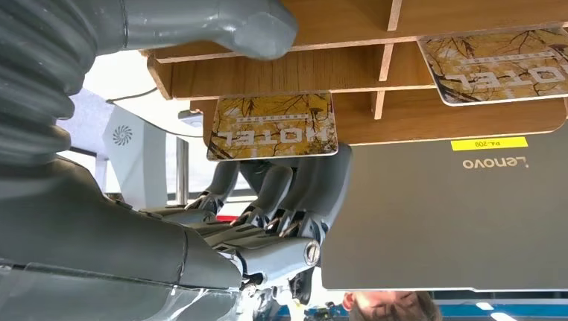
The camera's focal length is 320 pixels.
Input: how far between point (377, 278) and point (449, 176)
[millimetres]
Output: around 125 millimetres
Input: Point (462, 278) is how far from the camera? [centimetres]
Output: around 26.3 centimetres
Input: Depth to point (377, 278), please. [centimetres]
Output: around 27.4 centimetres
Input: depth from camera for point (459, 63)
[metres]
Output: around 0.111 metres
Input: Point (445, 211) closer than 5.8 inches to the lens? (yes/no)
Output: no
